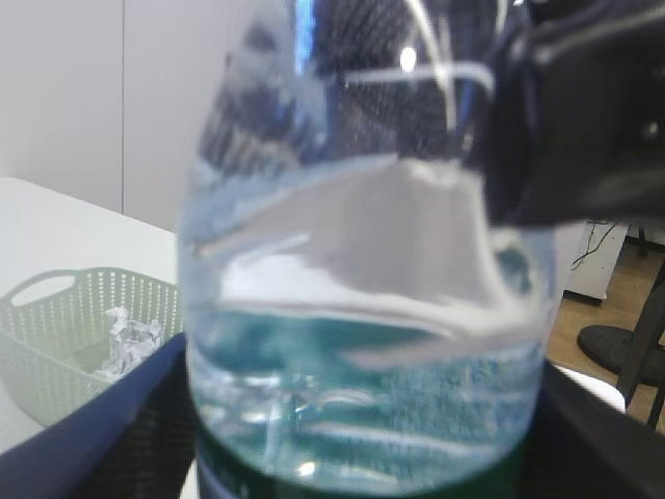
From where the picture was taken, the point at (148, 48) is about 4.1 ft away.
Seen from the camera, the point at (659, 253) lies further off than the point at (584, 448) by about 10.4 ft.
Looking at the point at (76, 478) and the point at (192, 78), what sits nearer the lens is the point at (76, 478).
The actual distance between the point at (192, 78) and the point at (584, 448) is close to 4.8 ft.
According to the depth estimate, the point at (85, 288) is 1.8 ft from the camera.
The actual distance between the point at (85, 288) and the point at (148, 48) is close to 2.8 ft.
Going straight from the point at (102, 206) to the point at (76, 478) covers 4.5 ft.
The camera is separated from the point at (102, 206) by 4.3 ft.
